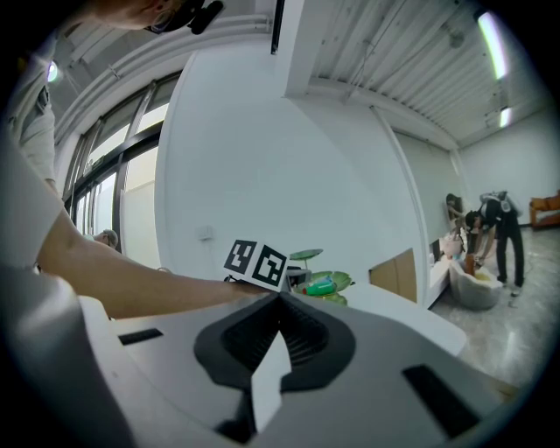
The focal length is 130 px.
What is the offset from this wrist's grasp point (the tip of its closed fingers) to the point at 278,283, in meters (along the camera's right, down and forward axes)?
(0.002, 0.036, 0.088)

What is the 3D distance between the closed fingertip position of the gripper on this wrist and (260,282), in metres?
0.077

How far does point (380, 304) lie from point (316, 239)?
0.529 metres

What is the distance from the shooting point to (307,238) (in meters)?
0.853

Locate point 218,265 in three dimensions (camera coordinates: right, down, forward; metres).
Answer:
(-0.401, 0.254, 0.765)

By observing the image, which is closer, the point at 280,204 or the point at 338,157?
the point at 280,204

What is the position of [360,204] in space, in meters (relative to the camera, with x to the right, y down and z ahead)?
(0.610, -0.164, 0.941)

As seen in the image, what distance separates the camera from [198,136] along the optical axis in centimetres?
82.5

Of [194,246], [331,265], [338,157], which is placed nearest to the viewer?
[194,246]

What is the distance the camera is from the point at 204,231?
0.767 m

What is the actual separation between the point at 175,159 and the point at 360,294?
4.876 feet

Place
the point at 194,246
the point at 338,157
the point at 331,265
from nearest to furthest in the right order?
1. the point at 194,246
2. the point at 331,265
3. the point at 338,157

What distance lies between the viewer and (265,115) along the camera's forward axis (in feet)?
3.009

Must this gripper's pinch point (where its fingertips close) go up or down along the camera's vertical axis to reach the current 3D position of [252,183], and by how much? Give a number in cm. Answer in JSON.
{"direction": "up", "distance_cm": 33.1}

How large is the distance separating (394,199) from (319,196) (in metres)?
0.799

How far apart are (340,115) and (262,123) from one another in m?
0.807

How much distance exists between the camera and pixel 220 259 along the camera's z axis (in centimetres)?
77.1

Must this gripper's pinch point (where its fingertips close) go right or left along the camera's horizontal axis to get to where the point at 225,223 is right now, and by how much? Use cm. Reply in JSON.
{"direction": "left", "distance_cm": 35.1}

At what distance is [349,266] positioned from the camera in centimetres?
87.5

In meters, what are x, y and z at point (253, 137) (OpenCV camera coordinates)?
(-0.217, -0.660, 0.879)

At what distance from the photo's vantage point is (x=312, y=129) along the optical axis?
0.960 meters

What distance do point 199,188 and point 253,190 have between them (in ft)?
1.237

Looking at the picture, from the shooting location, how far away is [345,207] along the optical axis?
36.10 inches

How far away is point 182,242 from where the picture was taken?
0.746 m

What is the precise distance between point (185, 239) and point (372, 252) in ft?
4.444

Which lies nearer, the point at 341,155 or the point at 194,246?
the point at 194,246
